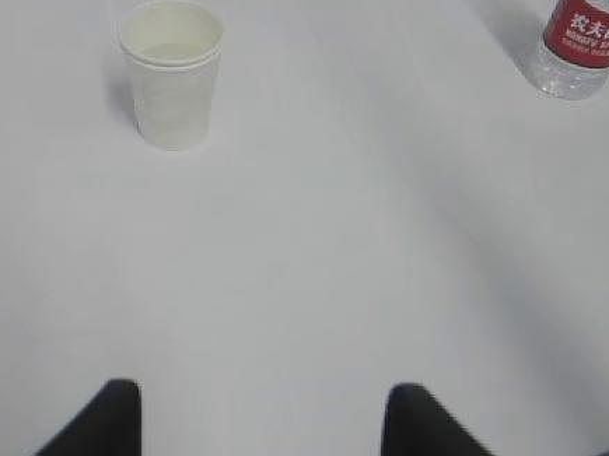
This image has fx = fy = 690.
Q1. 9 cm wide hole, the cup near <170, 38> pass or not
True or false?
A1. True

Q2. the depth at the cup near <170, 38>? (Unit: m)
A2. Around 0.487 m

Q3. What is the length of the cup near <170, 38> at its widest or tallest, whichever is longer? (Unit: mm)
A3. Around 100 mm

